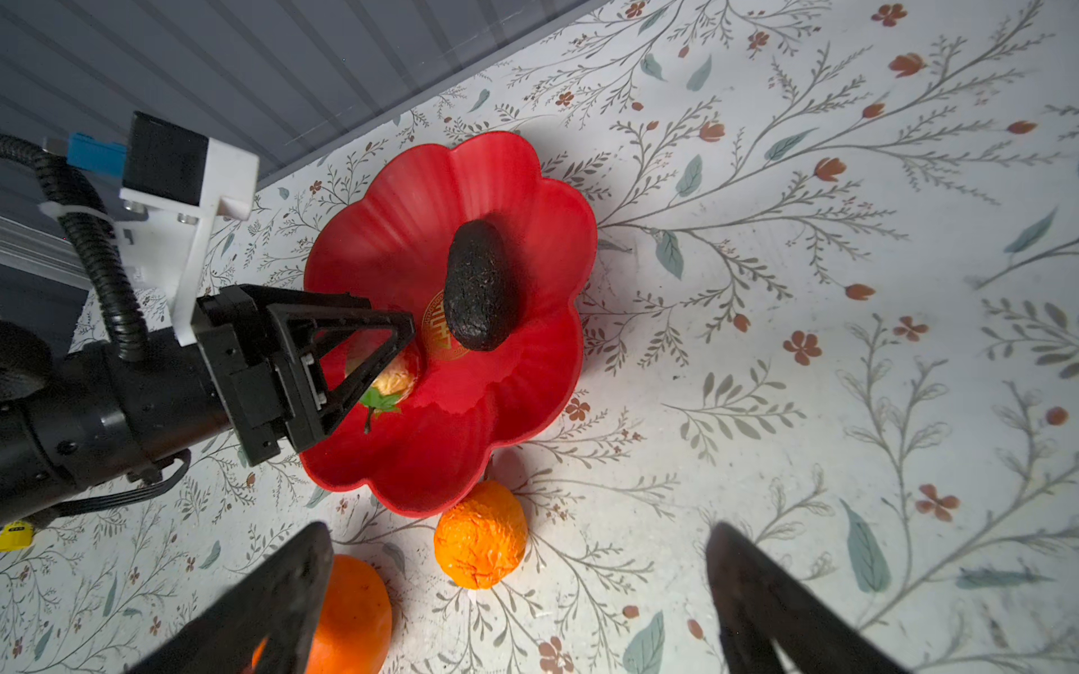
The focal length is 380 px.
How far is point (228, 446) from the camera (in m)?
0.365
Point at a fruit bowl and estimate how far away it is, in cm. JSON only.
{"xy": [467, 174], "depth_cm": 29.4}
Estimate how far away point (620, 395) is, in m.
0.233
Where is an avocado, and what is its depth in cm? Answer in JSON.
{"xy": [479, 285], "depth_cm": 24.0}
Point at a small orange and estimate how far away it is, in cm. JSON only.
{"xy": [479, 534], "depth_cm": 19.6}
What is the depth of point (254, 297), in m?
0.225
